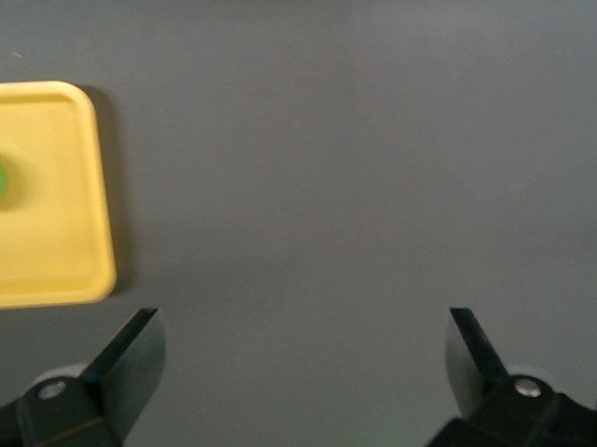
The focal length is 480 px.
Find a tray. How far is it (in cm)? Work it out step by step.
Pixel: (35, 247)
Endpoints: (12, 83), (21, 306)
Size in pixels = √((21 - 12)² + (306 - 83)²) = 223 px
True size ≈ 26.9 cm
Depth = focal length × true size / size in pixels = 480 × 26.9 / 223 = 57.9 cm
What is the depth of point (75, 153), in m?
0.57
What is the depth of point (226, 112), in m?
0.58
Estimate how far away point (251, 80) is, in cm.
57.6
